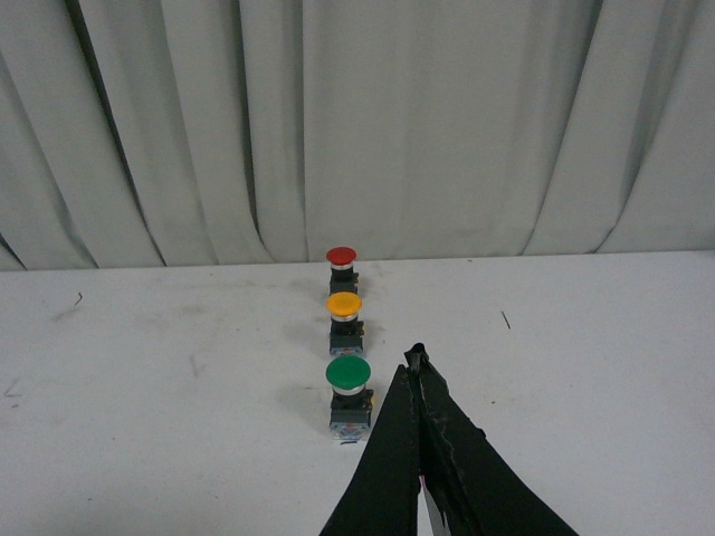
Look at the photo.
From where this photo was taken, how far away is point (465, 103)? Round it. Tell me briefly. Roughly 54 centimeters from the viewpoint.
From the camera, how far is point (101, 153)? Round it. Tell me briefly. Maybe 59 centimeters.
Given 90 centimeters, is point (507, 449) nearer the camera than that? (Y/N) Y
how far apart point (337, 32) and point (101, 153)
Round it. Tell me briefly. Roughly 35 centimeters.
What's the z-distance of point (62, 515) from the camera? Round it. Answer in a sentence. It's 36 centimeters away.
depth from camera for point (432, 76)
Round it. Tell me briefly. Looks like 52 centimeters.
